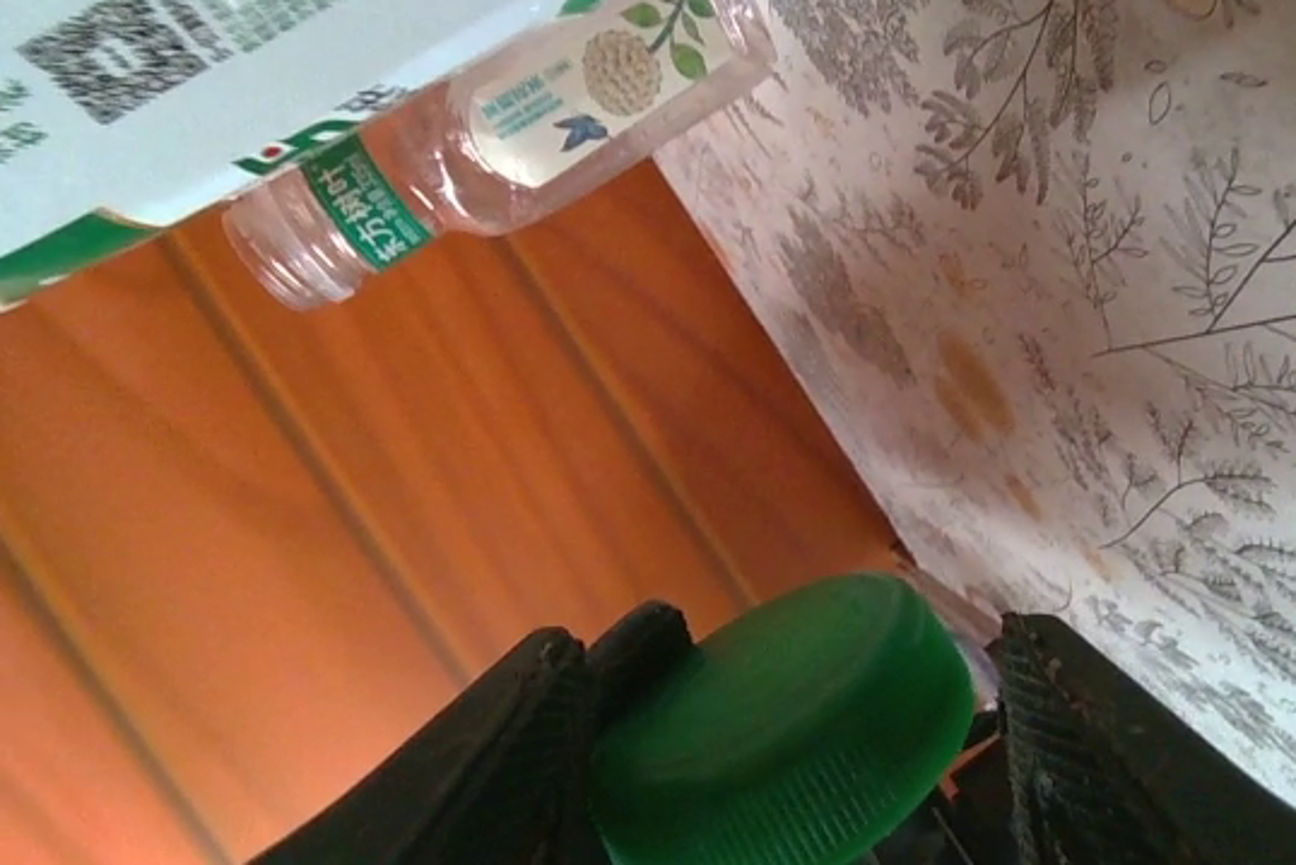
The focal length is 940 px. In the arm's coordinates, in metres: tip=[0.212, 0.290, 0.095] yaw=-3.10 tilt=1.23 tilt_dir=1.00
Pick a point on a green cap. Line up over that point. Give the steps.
Green cap: pixel (805, 728)
Spot straight below the gripper: (879, 609)
Offset right in the picture ~ 0.004 m
Offset up in the picture ~ 0.008 m, ignoring height (the point only appears below the landing spot because of the viewpoint)
Picture right, in the arm's axes = (cos(yaw), sin(yaw)) = (cos(-3.10), sin(-3.10)) = (-0.999, -0.042)
Picture up, in the arm's axes = (-sin(yaw), cos(yaw)) = (0.042, -0.999)
Move = offset right * picture right + offset up * picture up = 0.004 * (-0.999, -0.042) + 0.008 * (0.042, -0.999) = (-0.004, -0.008) m
New position = tip + move = (0.212, 0.290) + (-0.004, -0.008) = (0.208, 0.282) m
Length of the move = sqrt((-0.004)**2 + (-0.008)**2) = 0.009 m
Lined up before the move (within 0.02 m)? 0.009 < 0.02, so yes
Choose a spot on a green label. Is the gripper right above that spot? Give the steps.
Green label: pixel (362, 201)
Spot straight below the gripper: (879, 609)
Offset right in the picture ~ -0.156 m
Offset up in the picture ~ -0.141 m, ignoring height (the point only appears above the landing spot because of the viewpoint)
Picture right, in the arm's axes = (cos(yaw), sin(yaw)) = (cos(-3.10), sin(-3.10)) = (-0.999, -0.042)
Picture up, in the arm's axes = (-sin(yaw), cos(yaw)) = (0.042, -0.999)
Move = offset right * picture right + offset up * picture up = -0.156 * (-0.999, -0.042) + (-0.141) * (0.042, -0.999) = (0.150, 0.147) m
New position = tip + move = (0.212, 0.290) + (0.150, 0.147) = (0.362, 0.437) m
Length of the move = sqrt(0.150**2 + 0.147**2) = 0.210 m
Lined up (within 0.02 m)? 0.210 >= 0.02, so no
